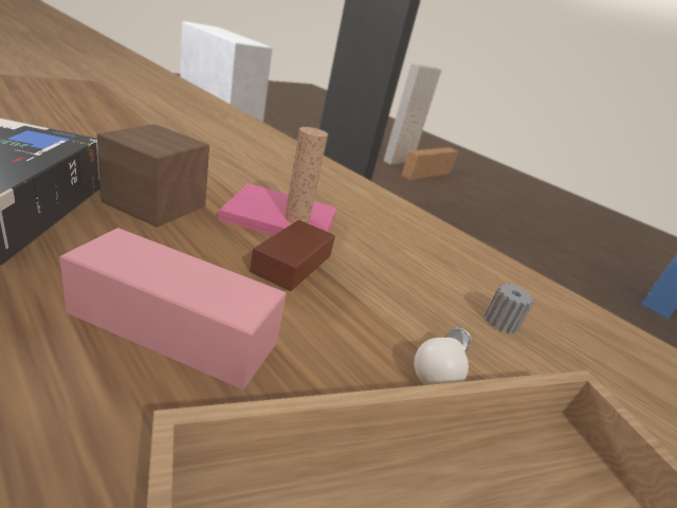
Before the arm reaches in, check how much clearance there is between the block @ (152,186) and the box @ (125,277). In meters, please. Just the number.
0.057
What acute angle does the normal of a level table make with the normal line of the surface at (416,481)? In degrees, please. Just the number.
0
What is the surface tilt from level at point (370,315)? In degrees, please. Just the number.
1
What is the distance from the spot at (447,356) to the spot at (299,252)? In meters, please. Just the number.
0.099
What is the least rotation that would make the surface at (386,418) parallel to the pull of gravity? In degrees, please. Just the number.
0
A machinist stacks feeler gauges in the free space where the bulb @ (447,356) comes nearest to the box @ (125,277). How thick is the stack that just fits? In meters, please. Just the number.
0.063
